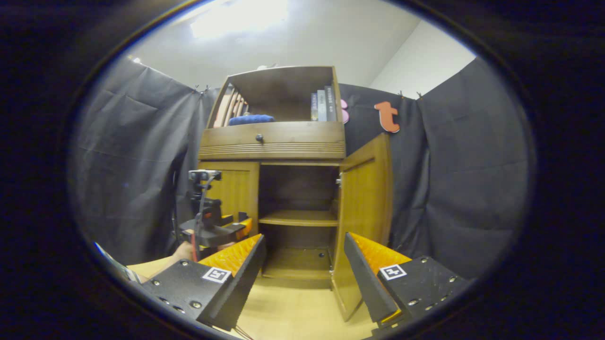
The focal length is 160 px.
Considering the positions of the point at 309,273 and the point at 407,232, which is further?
the point at 407,232

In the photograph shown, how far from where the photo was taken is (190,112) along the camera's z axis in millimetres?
801

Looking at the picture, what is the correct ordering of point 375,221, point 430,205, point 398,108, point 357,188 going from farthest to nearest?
point 398,108
point 430,205
point 357,188
point 375,221

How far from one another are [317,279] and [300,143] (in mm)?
573

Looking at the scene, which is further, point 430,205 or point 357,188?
point 430,205

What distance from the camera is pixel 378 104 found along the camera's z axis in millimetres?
932

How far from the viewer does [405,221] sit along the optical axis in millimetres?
790

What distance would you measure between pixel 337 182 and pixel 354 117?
0.684 metres

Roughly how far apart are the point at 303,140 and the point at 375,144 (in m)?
0.300

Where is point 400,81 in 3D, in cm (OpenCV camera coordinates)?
(118.3, -126.3, 121.3)

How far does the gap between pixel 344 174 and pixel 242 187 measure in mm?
340

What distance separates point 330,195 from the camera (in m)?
0.840

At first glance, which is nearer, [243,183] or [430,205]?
[243,183]

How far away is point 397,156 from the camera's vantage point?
853mm

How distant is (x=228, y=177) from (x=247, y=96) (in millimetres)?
726

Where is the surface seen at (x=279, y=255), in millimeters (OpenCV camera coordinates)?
(-116, 469, 659)

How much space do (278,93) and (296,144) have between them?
2.027ft

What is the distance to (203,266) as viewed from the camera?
2.59 inches

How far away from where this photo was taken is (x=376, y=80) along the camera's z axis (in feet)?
5.895

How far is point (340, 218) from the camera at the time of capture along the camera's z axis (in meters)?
0.446

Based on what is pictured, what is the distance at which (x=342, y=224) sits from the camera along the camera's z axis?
16.99 inches

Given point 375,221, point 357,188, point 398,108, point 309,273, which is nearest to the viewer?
point 375,221

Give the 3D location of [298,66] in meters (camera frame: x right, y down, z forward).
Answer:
(-0.019, -0.661, 0.625)
